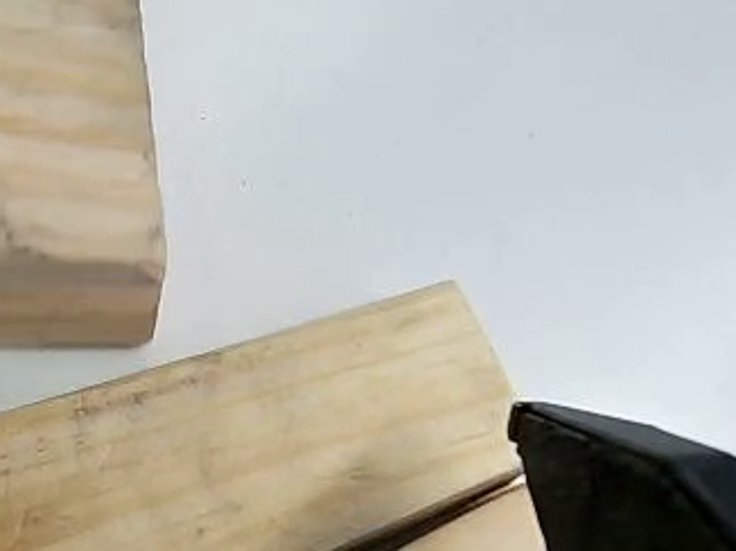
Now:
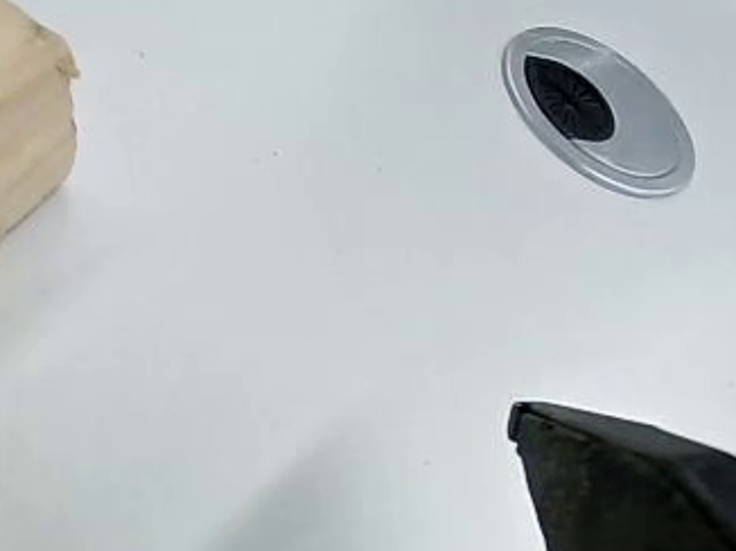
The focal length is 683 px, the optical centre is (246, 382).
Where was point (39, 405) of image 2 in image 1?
[237, 1]
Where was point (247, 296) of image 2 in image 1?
out of view
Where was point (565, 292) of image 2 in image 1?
out of view
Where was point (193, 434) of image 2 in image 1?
[327, 25]
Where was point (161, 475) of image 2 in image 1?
[311, 41]
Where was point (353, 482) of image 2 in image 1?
[428, 58]
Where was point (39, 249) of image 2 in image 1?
out of view
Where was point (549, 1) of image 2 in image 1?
out of view
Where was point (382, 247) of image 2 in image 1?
out of view
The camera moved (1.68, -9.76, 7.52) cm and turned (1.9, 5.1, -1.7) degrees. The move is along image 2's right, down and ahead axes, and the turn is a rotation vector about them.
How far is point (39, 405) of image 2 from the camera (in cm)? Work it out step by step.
Same point in image 1: (237, 1)
Lens distortion: small
With the camera's turn undone = (237, 1) rotated by (-1.9, -5.1, 1.7) degrees = (188, 28)
Parallax in y = 28 - 405 = -377 px
Pixels from centre = 28 - 382 = -354 px
Depth = (focal length × move down - pixels from centre × move ahead) / parallax = (683 × (-9.76) - (-354) × 7.52) / (-377) = (-6666.08 - (-2662.08)) / (-377) = -4004 / (-377) = 10.6 cm
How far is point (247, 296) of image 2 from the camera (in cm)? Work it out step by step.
Same point in image 1: out of view, so can't triangulate
Depth by eye ≈ 12.8 cm
